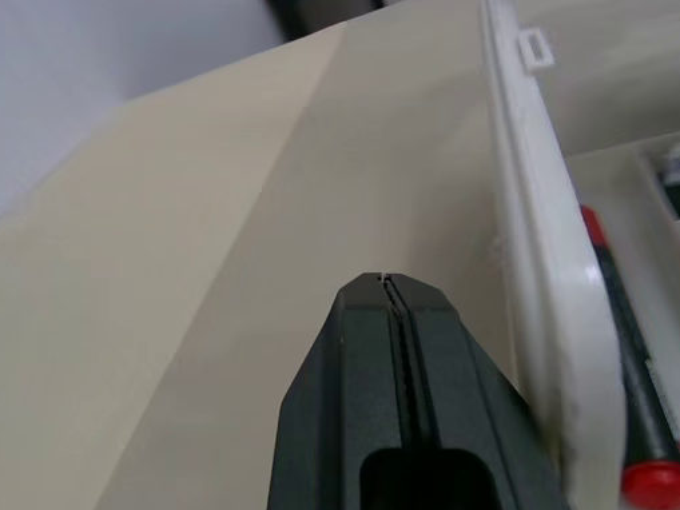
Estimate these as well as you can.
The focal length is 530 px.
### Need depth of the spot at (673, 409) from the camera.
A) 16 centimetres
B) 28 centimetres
A)

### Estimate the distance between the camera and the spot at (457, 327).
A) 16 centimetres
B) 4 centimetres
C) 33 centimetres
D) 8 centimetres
D)

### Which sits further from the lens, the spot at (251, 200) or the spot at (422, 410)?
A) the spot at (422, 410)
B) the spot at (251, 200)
B)

